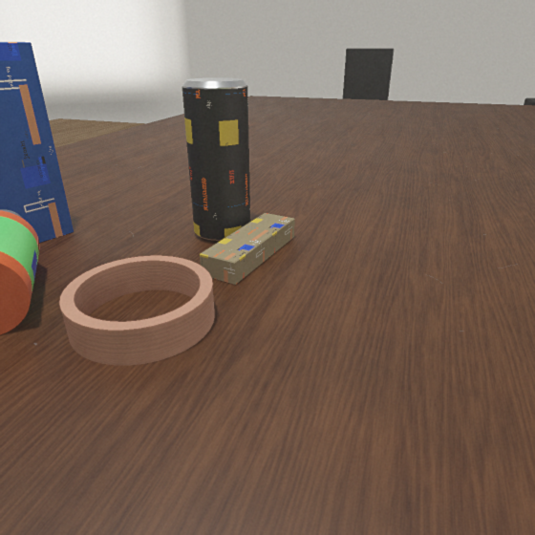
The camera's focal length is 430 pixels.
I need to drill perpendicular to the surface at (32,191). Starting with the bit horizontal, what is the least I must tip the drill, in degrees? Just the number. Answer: 0
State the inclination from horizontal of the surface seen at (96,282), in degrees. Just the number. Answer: 90
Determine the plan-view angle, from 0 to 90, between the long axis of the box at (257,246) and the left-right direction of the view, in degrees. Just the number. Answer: 62
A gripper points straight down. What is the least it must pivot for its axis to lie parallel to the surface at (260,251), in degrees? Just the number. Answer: 1
